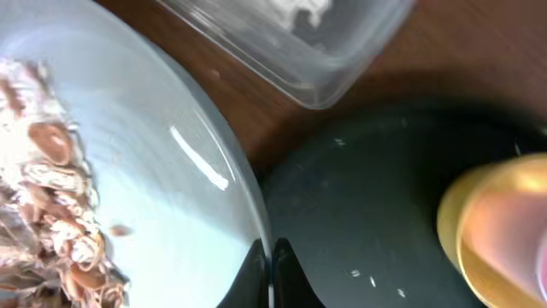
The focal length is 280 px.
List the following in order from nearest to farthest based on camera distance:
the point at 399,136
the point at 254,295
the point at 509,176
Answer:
the point at 254,295 → the point at 509,176 → the point at 399,136

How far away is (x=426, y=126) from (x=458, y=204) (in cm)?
6.9

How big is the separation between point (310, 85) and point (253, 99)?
0.050 m

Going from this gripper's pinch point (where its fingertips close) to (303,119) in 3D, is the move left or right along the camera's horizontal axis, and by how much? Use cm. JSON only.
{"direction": "right", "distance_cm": 2.7}

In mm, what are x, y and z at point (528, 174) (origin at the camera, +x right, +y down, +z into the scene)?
(181, 14, 195)

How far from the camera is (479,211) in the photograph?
20.0cm

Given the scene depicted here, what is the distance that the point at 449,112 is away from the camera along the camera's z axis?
0.238 meters

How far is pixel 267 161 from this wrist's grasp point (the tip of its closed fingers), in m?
0.148

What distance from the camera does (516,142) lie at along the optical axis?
0.239 metres

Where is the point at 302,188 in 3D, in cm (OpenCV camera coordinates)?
(2.4, 2.9, 23.8)

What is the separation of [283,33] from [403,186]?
0.543 feet

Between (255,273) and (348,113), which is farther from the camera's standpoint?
(348,113)

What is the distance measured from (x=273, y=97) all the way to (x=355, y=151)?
8.3 centimetres

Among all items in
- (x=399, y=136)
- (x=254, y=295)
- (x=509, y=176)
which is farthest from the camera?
(x=399, y=136)

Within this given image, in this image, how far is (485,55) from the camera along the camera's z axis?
0.239 meters

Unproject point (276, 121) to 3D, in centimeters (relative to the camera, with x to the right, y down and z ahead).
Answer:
(0.2, -2.8, 23.9)

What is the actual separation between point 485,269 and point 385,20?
208 millimetres

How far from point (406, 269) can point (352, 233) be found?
2.29 inches

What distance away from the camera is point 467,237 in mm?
203

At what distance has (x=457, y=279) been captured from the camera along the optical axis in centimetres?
24.4

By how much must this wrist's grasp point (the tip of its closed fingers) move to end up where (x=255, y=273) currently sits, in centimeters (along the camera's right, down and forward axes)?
(-0.3, -0.4, -2.7)

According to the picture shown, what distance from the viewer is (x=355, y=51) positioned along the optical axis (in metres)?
0.232

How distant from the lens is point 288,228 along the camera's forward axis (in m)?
0.241

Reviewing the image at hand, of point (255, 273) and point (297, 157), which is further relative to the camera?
point (297, 157)

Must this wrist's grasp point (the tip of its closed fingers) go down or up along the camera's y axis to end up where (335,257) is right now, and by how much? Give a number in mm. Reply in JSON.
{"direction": "down", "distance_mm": 55}

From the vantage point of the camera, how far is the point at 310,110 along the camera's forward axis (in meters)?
0.239
